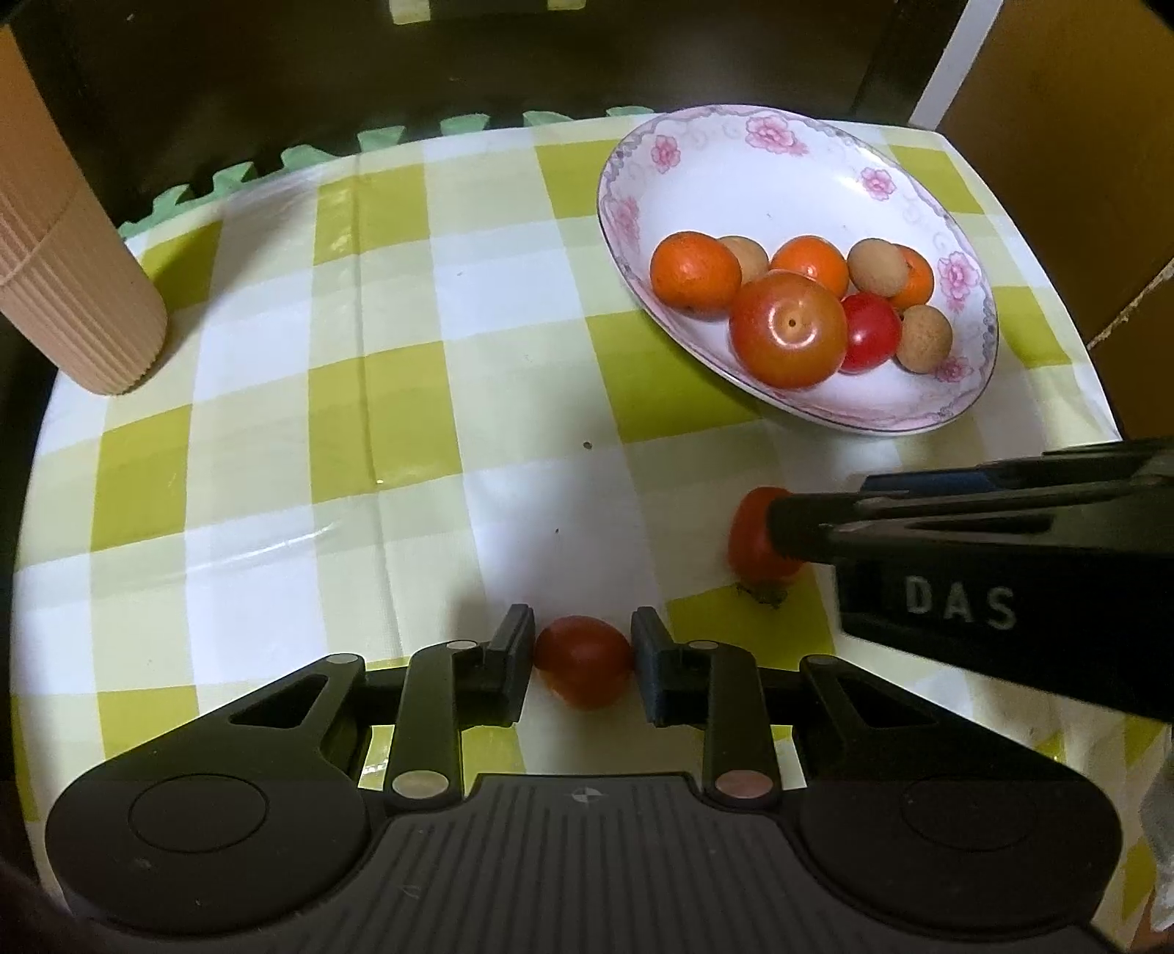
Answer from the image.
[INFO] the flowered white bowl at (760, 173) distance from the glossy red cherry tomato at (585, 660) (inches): 9.3
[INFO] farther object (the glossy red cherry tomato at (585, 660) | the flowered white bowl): flowered white bowl
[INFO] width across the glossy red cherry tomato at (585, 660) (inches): 1.1
